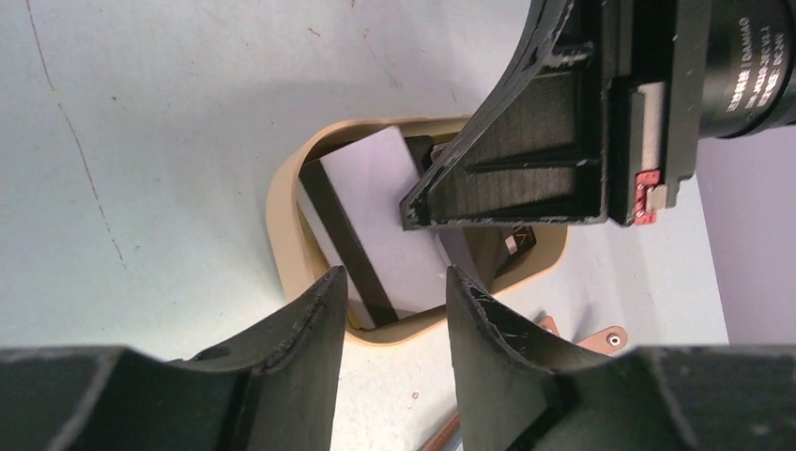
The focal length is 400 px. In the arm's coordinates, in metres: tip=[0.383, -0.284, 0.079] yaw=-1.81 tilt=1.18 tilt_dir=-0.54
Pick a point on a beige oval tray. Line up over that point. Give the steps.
Beige oval tray: at (302, 265)
Where the gripper would land: (316, 284)
Gap right in the image ≈ -0.024 m
Gap up in the image ≈ 0.005 m
Image right, in the arm's axes = (cos(yaw), sin(yaw)) = (cos(-1.81), sin(-1.81)) = (-0.237, -0.972)
Image up, in the arm's axes = (-sin(yaw), cos(yaw)) = (0.972, -0.237)
Move = gap right * image right + gap up * image up = -0.024 * (-0.237, -0.972) + 0.005 * (0.972, -0.237) = (0.011, 0.022) m
Goal = tip + move = (0.383, -0.284) + (0.011, 0.022) = (0.394, -0.262) m
Length of the move = sqrt(0.011^2 + 0.022^2) = 0.025 m
Already lined up (within 0.02 m)? 0.025 >= 0.02, so no
